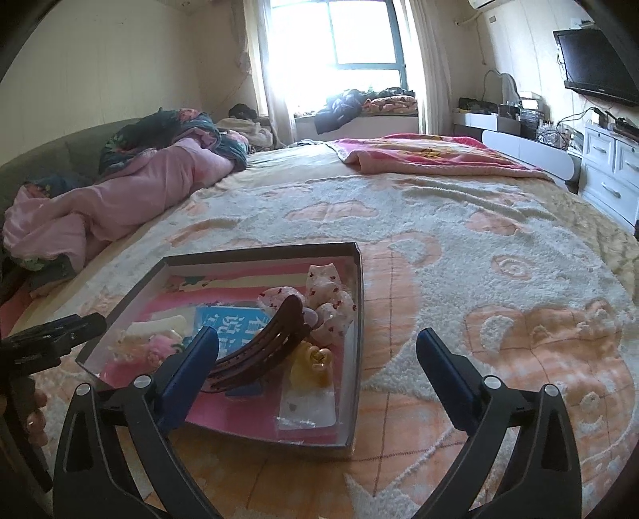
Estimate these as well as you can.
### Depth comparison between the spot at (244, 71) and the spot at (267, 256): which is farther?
The spot at (244, 71)

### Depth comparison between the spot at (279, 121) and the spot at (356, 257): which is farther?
The spot at (279, 121)

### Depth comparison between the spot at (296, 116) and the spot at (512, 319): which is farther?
The spot at (296, 116)

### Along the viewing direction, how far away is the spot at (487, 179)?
562 millimetres

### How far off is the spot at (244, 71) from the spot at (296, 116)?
824 millimetres

